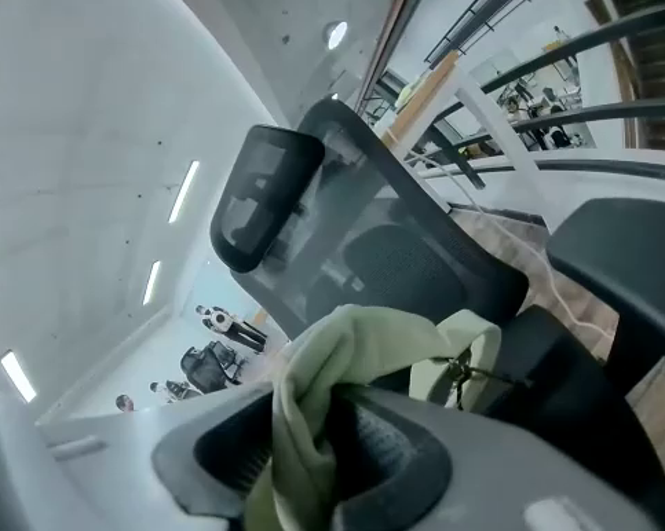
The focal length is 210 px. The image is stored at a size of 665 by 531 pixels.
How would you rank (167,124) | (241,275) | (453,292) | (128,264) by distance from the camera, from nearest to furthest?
(453,292), (241,275), (167,124), (128,264)

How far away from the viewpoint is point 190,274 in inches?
176.91

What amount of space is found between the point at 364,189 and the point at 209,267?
510.3 cm

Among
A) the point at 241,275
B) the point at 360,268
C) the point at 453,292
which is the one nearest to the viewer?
the point at 453,292

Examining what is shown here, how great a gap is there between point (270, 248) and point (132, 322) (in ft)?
17.747

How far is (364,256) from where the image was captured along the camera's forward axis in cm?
38.8

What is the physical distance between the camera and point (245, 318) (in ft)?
16.151

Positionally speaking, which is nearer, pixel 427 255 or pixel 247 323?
pixel 427 255

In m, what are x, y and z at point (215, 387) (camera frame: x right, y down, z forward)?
(-1.019, 1.083, 1.479)

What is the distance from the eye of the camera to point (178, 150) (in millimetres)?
3075

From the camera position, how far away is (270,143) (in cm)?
35.0

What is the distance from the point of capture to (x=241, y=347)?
4662 millimetres

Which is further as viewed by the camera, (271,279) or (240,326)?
(240,326)

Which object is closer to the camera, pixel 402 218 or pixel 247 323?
pixel 402 218

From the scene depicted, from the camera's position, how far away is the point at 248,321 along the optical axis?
492.0cm

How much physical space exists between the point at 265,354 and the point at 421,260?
3.867 m

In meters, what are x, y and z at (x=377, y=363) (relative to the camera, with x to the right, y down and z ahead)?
(0.024, 0.050, 0.100)

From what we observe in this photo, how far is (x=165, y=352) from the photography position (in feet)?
12.857

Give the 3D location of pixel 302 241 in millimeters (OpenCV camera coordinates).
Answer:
(-65, -53, 446)

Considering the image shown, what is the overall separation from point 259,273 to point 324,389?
1.524 ft

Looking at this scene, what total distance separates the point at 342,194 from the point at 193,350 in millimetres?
1971

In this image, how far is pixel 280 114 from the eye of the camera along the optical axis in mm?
2925

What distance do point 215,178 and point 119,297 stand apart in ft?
12.369
